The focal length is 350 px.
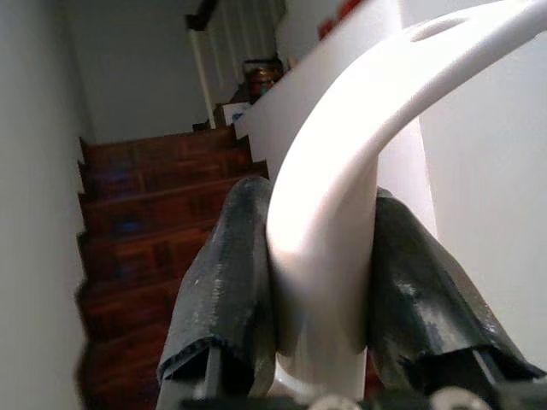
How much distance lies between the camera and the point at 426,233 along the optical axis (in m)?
0.068

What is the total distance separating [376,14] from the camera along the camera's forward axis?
82.5cm

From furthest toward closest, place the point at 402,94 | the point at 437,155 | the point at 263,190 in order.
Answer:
1. the point at 437,155
2. the point at 263,190
3. the point at 402,94

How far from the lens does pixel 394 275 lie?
6.0 centimetres

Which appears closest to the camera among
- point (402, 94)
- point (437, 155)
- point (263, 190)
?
point (402, 94)

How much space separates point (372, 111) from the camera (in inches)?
2.18

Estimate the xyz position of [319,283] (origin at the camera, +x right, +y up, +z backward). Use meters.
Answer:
(0.008, -0.015, -0.061)

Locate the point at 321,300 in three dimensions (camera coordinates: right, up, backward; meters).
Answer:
(0.009, -0.018, -0.063)

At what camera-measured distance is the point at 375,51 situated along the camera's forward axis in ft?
0.199

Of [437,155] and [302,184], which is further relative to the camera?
[437,155]

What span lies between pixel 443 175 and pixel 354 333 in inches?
32.21

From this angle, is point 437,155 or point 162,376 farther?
point 437,155

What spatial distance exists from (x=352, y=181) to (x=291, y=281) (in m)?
0.021

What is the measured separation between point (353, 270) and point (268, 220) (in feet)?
0.058

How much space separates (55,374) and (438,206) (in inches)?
37.85

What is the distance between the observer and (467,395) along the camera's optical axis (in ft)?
0.226

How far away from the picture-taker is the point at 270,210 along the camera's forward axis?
64mm

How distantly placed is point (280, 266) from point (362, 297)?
1.7 cm

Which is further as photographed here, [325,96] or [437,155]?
[437,155]

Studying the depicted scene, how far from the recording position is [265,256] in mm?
63

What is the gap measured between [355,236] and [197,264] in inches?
1.17

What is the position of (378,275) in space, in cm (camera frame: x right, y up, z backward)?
(1.9, -1.4, -6.3)

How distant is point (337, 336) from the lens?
0.067 m
